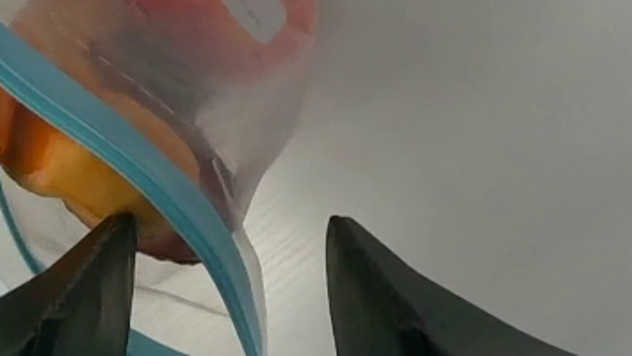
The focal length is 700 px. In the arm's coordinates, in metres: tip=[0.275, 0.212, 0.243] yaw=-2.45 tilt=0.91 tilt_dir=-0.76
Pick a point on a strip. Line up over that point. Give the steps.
Strip: at (145, 162)
Where the gripper would land: (228, 230)
Offset right in the image ≈ -0.015 m
Offset up in the image ≈ 0.015 m
Image right, in the arm's axes = (cos(yaw), sin(yaw)) = (cos(-2.45), sin(-2.45)) = (-0.770, -0.638)
Image up, in the arm's axes = (-sin(yaw), cos(yaw)) = (0.638, -0.770)
Move = offset right · image right + offset up · image up = -0.015 · (-0.770, -0.638) + 0.015 · (0.638, -0.770) = (0.021, -0.002) m
Target = tip + move = (0.275, 0.212) + (0.021, -0.002) = (0.296, 0.210) m
Length of the move = √(0.021² + (-0.002)²) = 0.021 m
Lined up before moving (within 0.02 m)? 0.021 ≥ 0.02, so no
